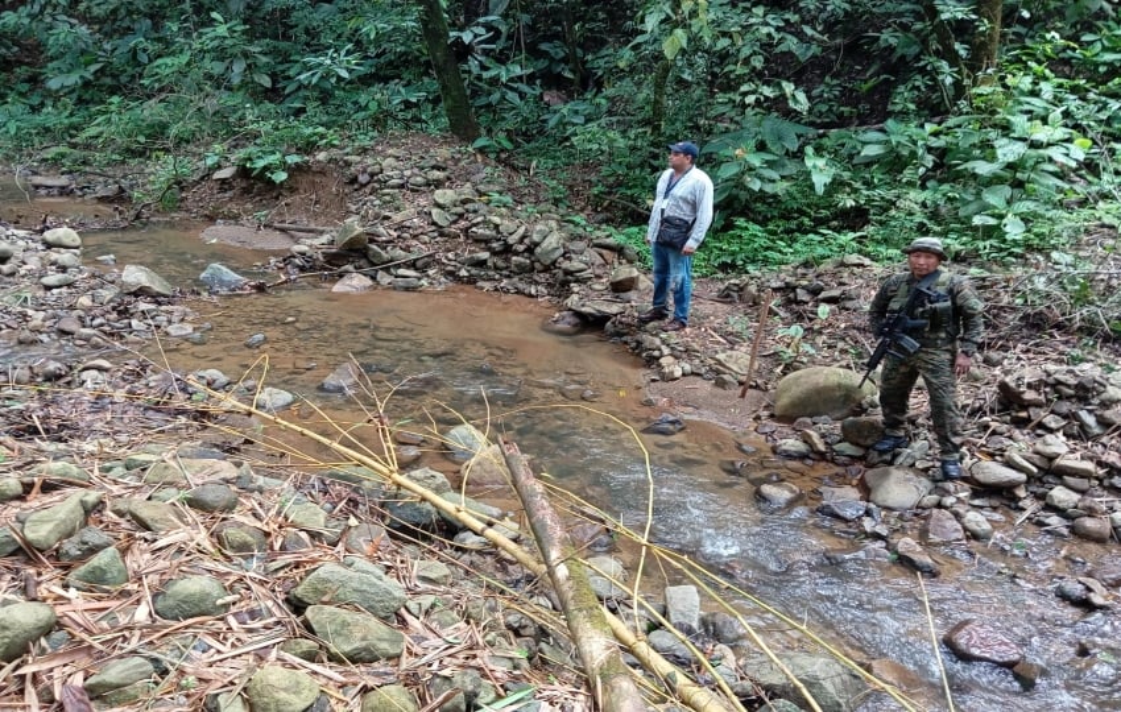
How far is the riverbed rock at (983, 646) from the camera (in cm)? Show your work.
Edges: (946, 632), (1023, 658)
Physical span ≈ 40.1 cm
Apparent span = √((1023 − 946)² + (658 − 632)²) = 81 px
Focal length ≈ 690 px
Distance = focal length × physical span ÷ apparent span = 690 × 40.1 ÷ 81 = 341.6 cm
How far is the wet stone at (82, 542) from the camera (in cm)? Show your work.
Edges: (58, 560), (108, 534)
Physical span ≈ 19.3 cm
Apparent span = √((108 − 58)² + (560 − 534)²) = 56 px
Distance = focal length × physical span ÷ apparent span = 690 × 19.3 ÷ 56 = 237.8 cm
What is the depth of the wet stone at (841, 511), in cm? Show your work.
Edges: (817, 507), (866, 512)
Physical span ≈ 32.6 cm
Apparent span = √((866 − 817)² + (512 − 507)²) = 49 px
Distance = focal length × physical span ÷ apparent span = 690 × 32.6 ÷ 49 = 459.1 cm
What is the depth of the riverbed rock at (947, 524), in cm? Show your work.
Edges: (924, 535), (965, 535)
Physical span ≈ 25.8 cm
Apparent span = 965 − 924 = 41 px
Distance = focal length × physical span ÷ apparent span = 690 × 25.8 ÷ 41 = 434.2 cm
